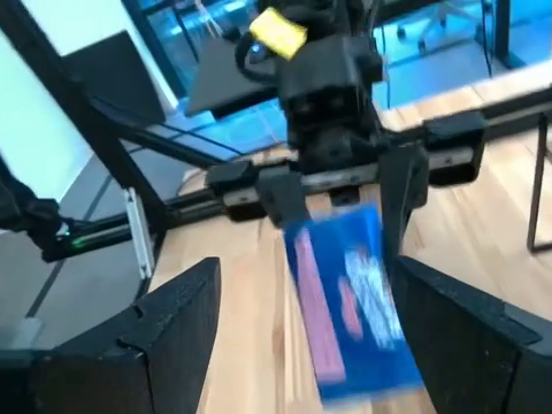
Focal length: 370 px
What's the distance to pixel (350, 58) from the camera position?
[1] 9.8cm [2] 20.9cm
2
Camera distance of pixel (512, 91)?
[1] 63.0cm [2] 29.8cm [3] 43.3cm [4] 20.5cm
1
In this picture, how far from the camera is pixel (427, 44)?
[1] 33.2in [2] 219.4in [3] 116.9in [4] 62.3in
3
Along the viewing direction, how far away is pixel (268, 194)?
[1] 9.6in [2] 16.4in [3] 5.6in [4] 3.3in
1
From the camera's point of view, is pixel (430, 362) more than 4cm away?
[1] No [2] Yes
2
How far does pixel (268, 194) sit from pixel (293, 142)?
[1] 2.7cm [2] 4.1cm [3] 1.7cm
2
